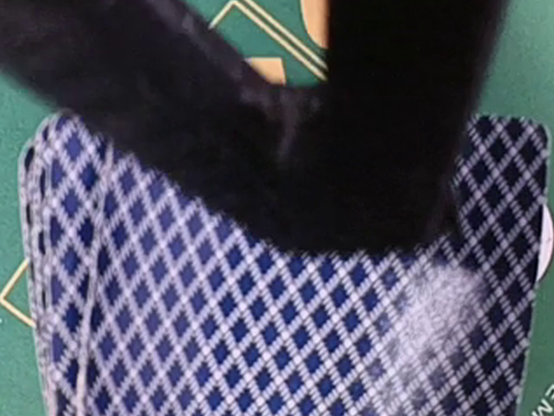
Looking at this photo, what's the depth of the surface at x=42, y=415?
Answer: Close to 188mm.
Tell me the distance from the viewpoint to the surface at x=486, y=168.
Answer: The surface at x=486, y=168 sits about 69mm away.
Measure how far the surface at x=537, y=217 and the surface at x=28, y=28 are from each other.
Answer: Best guess: 61mm.
Tell me the distance between the camera and the surface at x=226, y=306.
Answer: 63mm from the camera.
